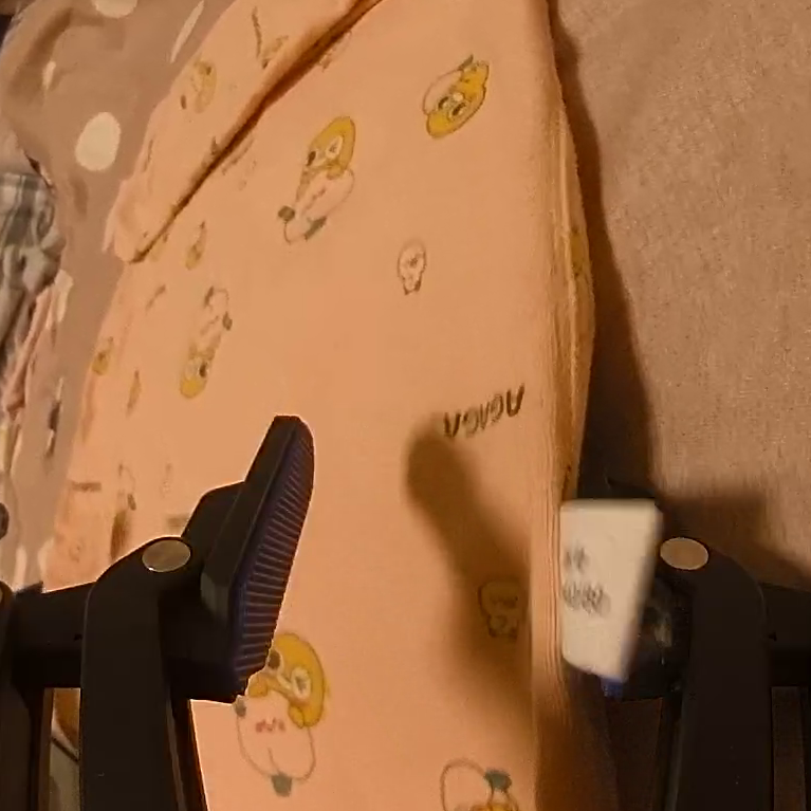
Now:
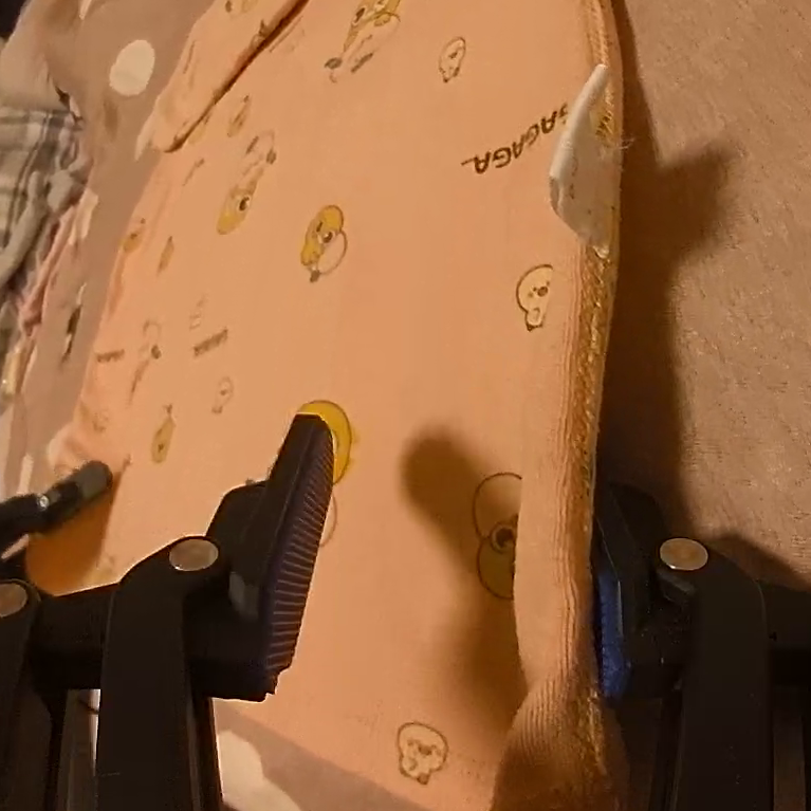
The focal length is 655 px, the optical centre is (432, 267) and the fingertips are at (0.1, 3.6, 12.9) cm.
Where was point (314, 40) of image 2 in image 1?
[266, 176]
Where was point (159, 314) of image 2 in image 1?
[131, 461]
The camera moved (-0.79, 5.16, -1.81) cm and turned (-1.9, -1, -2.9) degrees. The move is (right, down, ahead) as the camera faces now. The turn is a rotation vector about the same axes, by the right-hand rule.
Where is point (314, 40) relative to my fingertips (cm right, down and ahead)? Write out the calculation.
Match in image 1: (266, 176)
Lens distortion: too large to triangulate
Estimated depth ≈ 26.9 cm
Right of the camera ≈ -5.1 cm
Down from the camera ≈ -9.9 cm
Offset = (right, down, depth) - fingertips = (-5.1, -9.9, 26.9) - (0.1, 3.6, 12.9) = (-5.2, -13.5, 14.0) cm
Between the fingers? no
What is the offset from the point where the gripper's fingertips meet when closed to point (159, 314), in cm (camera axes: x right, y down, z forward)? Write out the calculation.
Match in image 1: (131, 461)
Lens distortion: too large to triangulate
Estimated depth ≈ 30.0 cm
Right of the camera ≈ -13.3 cm
Down from the camera ≈ 2.3 cm
Offset = (right, down, depth) - fingertips = (-13.3, 2.3, 30.0) - (0.1, 3.6, 12.9) = (-13.4, -1.3, 17.1) cm
Between the fingers? no
